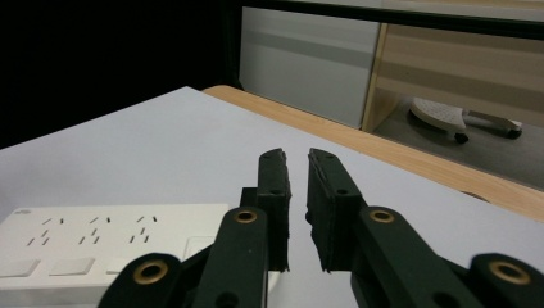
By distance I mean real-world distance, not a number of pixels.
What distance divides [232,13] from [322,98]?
613 millimetres

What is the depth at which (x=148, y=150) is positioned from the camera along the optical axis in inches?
15.72

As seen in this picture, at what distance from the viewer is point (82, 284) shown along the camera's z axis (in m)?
0.21

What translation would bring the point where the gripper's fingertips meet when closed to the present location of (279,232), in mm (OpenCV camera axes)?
(-7, 16, -32)

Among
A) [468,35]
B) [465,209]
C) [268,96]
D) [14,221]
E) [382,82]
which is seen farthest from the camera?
[268,96]

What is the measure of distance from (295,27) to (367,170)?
122.4cm

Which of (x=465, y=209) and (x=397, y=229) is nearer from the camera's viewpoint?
(x=397, y=229)

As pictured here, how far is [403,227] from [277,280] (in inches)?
7.73

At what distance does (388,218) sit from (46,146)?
0.49m

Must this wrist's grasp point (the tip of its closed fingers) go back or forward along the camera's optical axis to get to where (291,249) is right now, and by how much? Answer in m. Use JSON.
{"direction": "forward", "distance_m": 0.151}

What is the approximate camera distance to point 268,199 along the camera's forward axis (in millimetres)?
77

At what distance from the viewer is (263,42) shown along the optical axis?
1523 mm

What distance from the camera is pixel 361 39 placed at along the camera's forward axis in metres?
1.28

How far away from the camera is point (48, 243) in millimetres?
239

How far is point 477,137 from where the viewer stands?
1.54 metres

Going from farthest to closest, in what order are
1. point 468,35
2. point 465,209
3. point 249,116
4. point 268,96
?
point 268,96 > point 468,35 > point 249,116 > point 465,209

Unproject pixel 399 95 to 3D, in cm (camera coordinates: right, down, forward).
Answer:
(82.7, -37.5, 179.3)

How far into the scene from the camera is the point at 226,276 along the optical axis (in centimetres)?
5.2

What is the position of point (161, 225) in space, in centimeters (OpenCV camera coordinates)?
(-10.2, 6.6, 25.6)

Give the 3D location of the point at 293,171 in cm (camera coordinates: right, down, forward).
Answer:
(2.8, 2.3, 36.2)

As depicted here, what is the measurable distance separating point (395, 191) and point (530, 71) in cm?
115.0

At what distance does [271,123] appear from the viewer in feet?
1.54

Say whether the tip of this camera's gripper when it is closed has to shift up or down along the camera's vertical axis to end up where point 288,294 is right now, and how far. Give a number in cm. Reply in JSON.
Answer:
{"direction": "down", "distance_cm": 10.9}

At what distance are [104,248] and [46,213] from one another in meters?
0.08

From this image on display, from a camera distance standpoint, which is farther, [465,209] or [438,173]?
[438,173]

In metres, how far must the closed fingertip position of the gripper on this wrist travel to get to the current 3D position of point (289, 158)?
0.28
